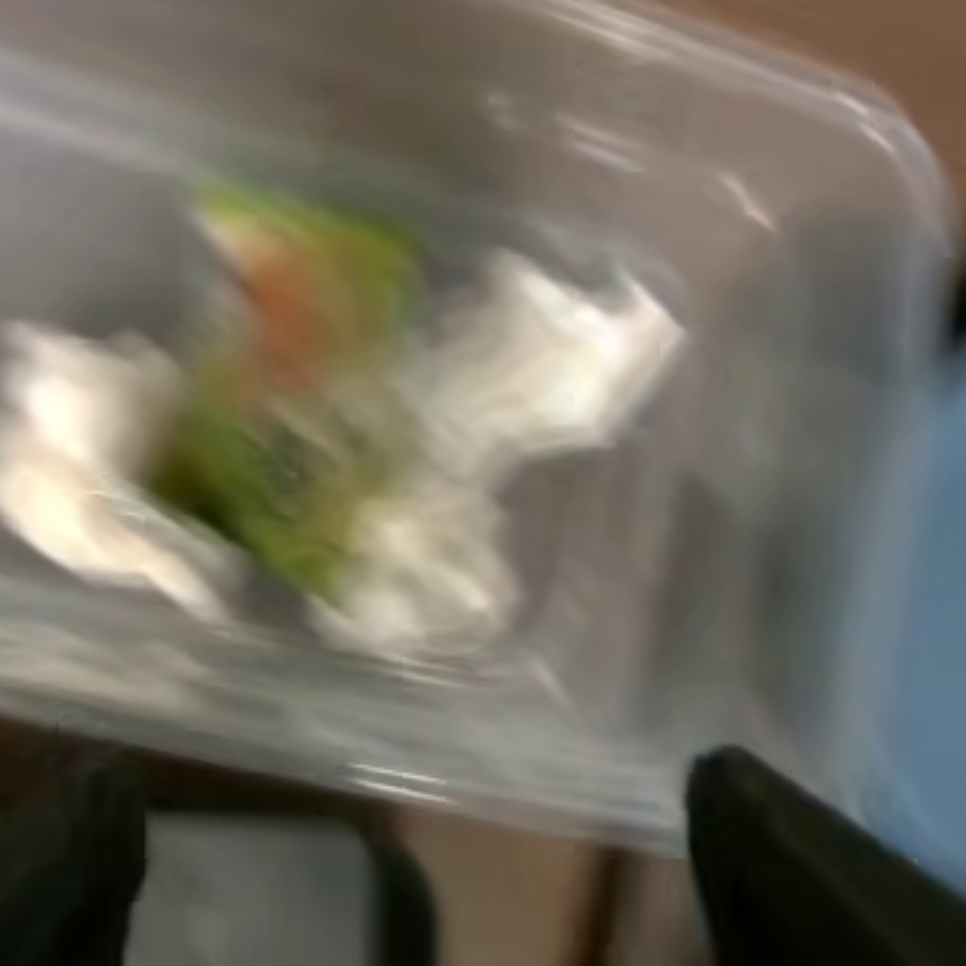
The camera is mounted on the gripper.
Relative to the crumpled white paper at [81, 476], is the green-orange wrapper at [283, 403] on the left or the right in the image?
Answer: right
Is 20 cm of forward travel too little to carry the fingertips to the point where they line up with the crumpled white paper at [81, 476]?
Answer: no
